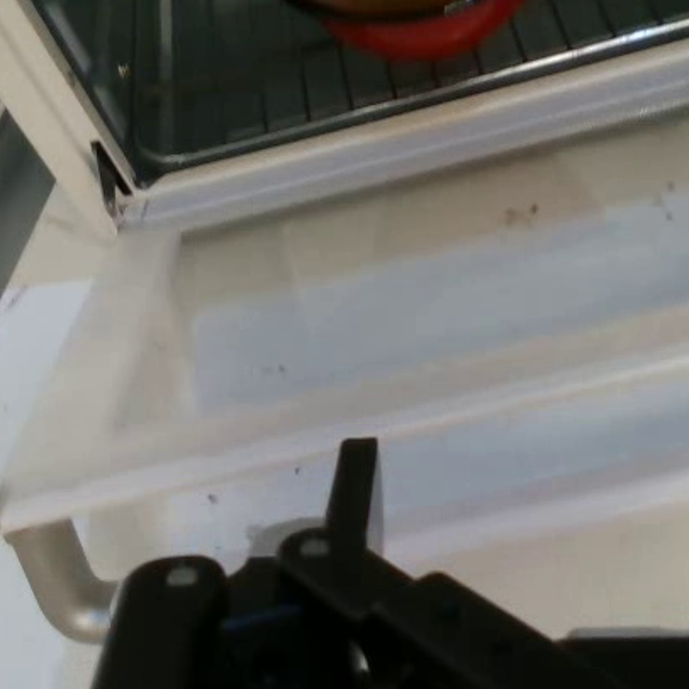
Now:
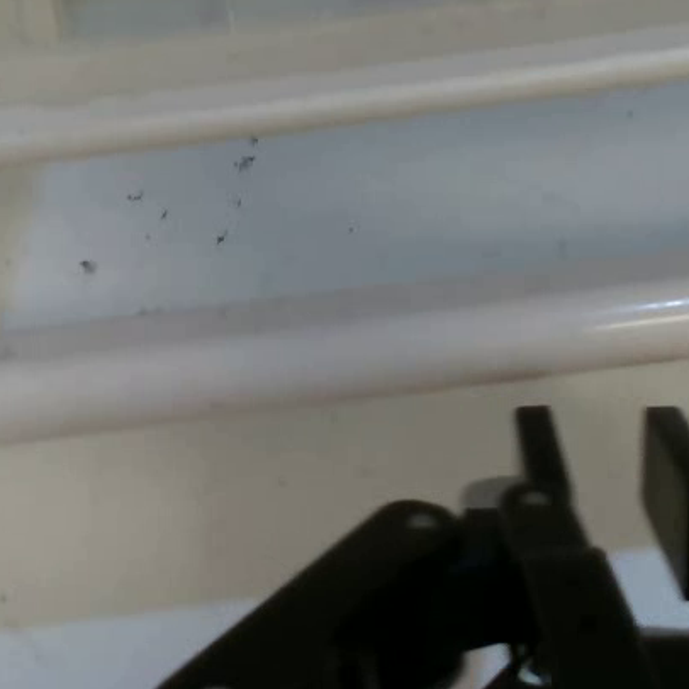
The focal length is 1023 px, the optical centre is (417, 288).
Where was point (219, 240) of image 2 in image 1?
[295, 475]
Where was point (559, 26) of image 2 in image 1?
[452, 388]
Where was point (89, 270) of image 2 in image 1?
[212, 506]
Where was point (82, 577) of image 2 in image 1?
out of view
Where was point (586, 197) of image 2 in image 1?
[536, 422]
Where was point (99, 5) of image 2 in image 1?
[203, 315]
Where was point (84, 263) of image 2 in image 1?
[208, 501]
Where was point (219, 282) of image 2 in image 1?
[298, 506]
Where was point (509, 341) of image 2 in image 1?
[452, 550]
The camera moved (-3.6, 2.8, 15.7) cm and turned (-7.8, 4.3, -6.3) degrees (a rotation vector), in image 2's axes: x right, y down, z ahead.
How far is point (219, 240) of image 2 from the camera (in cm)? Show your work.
Same point in image 1: (295, 475)
Lens distortion: small
Corrected for the turn = (295, 475) rotated by (7.8, -4.3, 6.3) degrees = (206, 317)
Parallax in y = 317 - 240 = 77 px
Pixels from centre = 317 - 288 = 29 px
Depth = (focal length · move down - pixels from centre · move ahead) / parallax = (1023 · 2.8 - 29 · 15.7) / 77 = (2864.4 - 455.3) / 77 = 2409.1 / 77 = 31.3 cm
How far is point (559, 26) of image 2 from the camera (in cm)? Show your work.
Same point in image 1: (452, 388)
Lens distortion: small
Corrected for the turn = (452, 388) rotated by (7.8, -4.3, 6.3) degrees = (372, 248)
Parallax in y = 248 - 26 = 222 px
Pixels from centre = 248 - 288 = -40 px
Depth = (focal length · move down - pixels from centre · move ahead) / parallax = (1023 · 2.8 - (-40) · 15.7) / 222 = (2864.4 - (-628)) / 222 = 3492.4 / 222 = 15.7 cm
